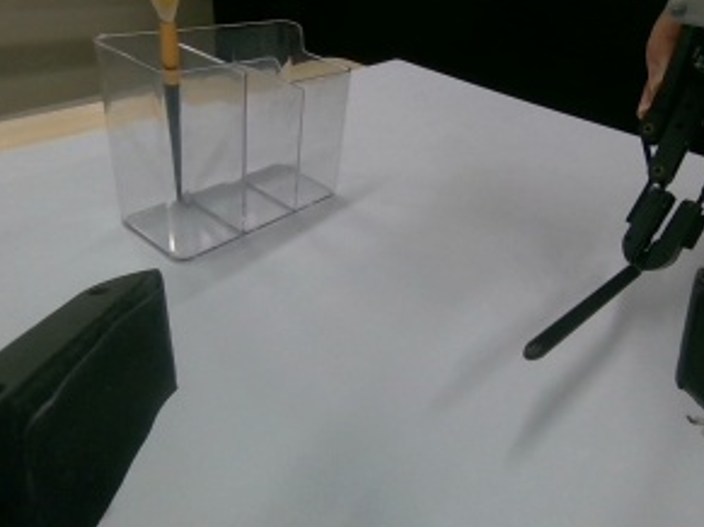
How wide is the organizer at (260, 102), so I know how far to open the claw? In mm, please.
Roughly 133 mm.
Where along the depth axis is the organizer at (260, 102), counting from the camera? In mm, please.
Roughly 266 mm.
